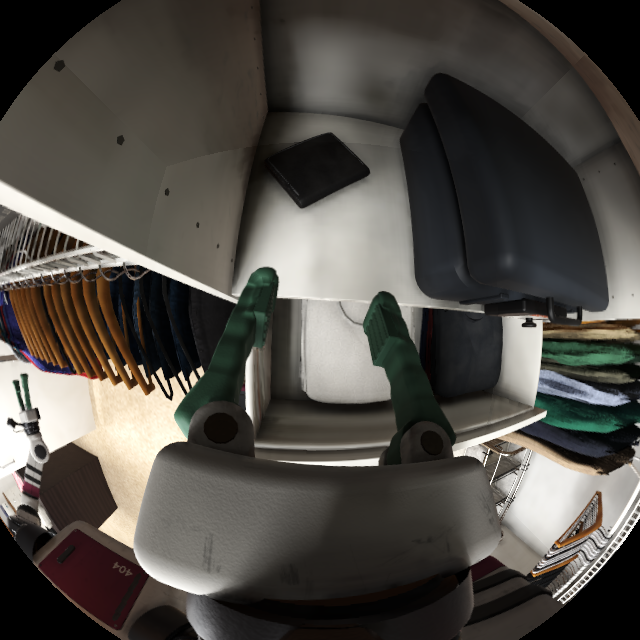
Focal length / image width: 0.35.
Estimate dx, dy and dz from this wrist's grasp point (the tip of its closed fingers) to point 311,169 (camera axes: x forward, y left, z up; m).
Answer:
(0.105, 0.013, 0.177)

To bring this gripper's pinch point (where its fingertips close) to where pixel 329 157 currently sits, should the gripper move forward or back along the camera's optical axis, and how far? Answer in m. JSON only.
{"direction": "forward", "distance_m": 0.108}

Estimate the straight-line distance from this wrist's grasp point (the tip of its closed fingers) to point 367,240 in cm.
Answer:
16.3

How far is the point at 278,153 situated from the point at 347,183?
100 millimetres

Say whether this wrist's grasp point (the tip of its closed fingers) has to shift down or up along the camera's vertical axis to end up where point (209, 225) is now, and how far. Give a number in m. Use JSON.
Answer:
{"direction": "up", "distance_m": 0.067}

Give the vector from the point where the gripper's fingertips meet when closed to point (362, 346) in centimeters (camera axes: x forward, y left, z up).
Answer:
(27.7, -7.6, -6.0)

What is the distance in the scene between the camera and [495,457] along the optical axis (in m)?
0.806

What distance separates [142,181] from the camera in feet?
0.226

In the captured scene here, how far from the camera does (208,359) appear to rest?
0.366 metres

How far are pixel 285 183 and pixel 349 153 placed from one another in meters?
0.101

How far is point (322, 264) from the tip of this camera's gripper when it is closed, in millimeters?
132

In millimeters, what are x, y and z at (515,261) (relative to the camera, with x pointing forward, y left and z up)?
(119, -144, 43)

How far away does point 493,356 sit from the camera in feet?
1.447

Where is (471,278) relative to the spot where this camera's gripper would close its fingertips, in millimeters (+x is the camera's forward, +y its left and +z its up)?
(45, -142, 28)

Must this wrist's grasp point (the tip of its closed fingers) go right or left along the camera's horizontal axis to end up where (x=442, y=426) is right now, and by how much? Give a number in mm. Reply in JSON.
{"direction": "right", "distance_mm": 43}

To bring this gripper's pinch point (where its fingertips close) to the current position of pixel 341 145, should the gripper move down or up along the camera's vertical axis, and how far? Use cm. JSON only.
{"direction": "up", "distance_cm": 22.8}

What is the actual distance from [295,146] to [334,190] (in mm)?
88

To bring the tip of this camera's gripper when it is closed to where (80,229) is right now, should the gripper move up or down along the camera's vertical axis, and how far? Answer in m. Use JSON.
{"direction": "up", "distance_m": 0.022}

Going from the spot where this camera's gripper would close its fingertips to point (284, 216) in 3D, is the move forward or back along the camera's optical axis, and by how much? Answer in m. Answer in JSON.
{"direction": "forward", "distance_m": 0.118}

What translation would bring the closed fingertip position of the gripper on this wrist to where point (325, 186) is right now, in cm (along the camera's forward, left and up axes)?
(10.6, -0.4, 15.0)
